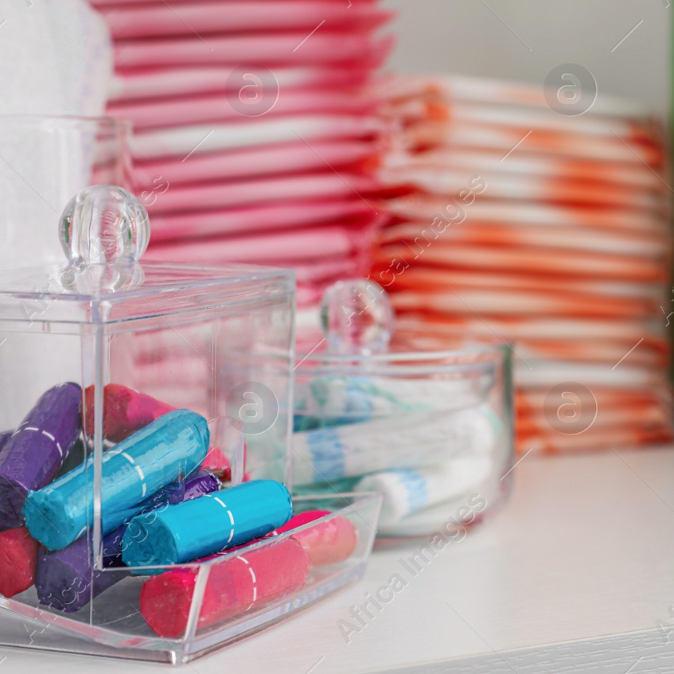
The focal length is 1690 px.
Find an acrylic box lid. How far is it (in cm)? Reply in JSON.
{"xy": [112, 274], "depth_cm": 43.2}
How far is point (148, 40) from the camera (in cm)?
54.5
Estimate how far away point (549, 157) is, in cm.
59.9
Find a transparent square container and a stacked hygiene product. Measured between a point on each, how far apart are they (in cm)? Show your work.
Transparent square container: pixel (92, 370), depth ≈ 40.8 cm
Stacked hygiene product: pixel (243, 79), depth ≈ 54.6 cm
Difference across the image ≈ 8.7 cm
Depth difference = 54.6 - 40.8 = 13.8 cm
Distance = √(difference across the image² + depth difference²) = √(8.7² + 13.8²) = 16.3 cm
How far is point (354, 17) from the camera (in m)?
0.561
